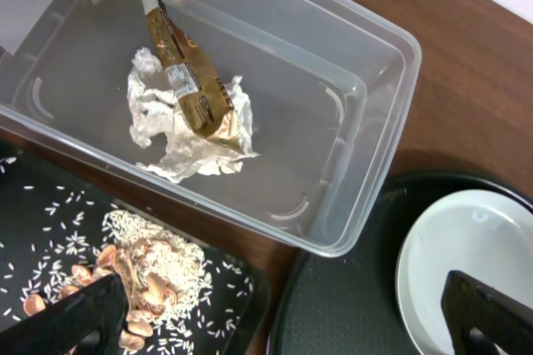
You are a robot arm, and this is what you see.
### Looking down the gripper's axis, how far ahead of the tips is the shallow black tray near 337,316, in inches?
around 5.8 in

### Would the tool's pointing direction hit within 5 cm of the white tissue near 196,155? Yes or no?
no

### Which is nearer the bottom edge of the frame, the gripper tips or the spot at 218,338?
the spot at 218,338

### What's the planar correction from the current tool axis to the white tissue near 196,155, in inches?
left: 2.9 in, down: 1.2 in

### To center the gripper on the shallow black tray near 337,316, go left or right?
right

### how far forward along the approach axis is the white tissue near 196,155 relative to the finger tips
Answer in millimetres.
around 172 mm

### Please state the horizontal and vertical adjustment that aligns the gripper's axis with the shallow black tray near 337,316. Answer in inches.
right: 1.9 in, down: 7.2 in

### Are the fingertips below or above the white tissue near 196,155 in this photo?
below

